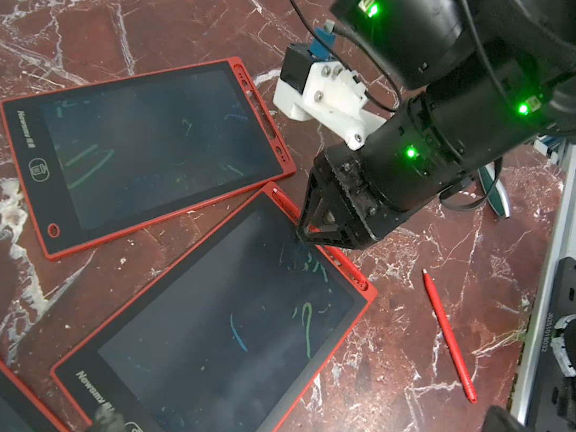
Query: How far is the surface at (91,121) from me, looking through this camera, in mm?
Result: 330 mm
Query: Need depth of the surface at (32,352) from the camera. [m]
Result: 0.257 m
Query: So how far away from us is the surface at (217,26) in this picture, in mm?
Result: 416 mm
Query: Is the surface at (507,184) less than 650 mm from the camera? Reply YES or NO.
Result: YES
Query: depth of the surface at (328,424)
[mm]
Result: 282 mm
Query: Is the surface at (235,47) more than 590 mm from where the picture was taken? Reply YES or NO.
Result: NO
